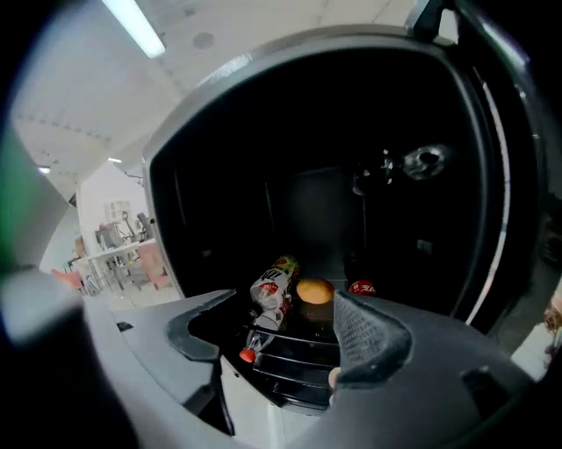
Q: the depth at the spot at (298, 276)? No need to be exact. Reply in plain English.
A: 0.46 m or so.
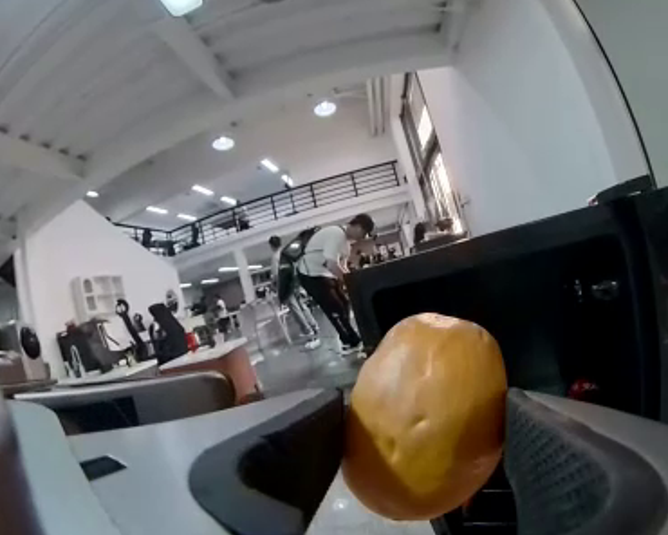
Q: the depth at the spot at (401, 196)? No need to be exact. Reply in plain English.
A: 5.18 m or so.
